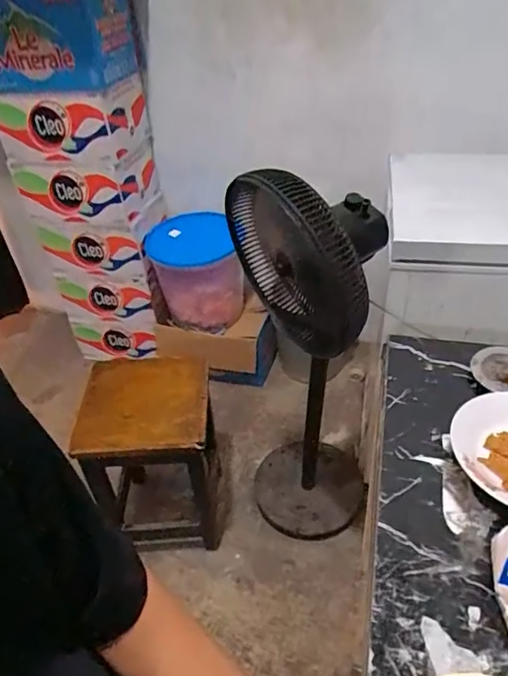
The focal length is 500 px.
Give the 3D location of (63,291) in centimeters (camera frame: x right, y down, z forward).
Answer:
(-67.1, -16.3, 177.1)

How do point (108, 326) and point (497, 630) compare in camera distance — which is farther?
point (108, 326)

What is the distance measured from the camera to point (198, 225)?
1.643 m

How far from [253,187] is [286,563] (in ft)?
3.423

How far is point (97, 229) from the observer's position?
156.3cm

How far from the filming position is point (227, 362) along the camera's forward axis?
1.750 meters

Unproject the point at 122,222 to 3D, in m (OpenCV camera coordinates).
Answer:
(-0.409, -0.360, 1.563)

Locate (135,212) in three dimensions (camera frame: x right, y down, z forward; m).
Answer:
(-0.368, -0.389, 1.560)

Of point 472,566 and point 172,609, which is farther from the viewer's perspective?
point 472,566

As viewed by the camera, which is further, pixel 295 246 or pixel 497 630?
pixel 295 246

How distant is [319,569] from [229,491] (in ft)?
1.128

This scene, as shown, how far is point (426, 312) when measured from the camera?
108.3 cm

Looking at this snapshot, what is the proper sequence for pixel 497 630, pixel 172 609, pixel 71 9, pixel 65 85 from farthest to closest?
pixel 65 85 > pixel 71 9 > pixel 497 630 > pixel 172 609

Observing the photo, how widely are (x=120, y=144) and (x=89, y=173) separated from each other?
0.420 ft

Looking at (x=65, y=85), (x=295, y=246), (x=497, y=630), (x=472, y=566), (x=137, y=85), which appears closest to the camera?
(x=497, y=630)

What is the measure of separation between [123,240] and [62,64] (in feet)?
1.666

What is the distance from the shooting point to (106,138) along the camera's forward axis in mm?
1383

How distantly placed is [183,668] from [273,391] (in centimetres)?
140.8

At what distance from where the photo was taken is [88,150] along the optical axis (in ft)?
4.607

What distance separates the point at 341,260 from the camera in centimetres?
72.2

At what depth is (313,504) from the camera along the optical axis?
1.478 metres

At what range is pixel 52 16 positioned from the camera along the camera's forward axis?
46.19 inches

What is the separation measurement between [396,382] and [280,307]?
1.002ft
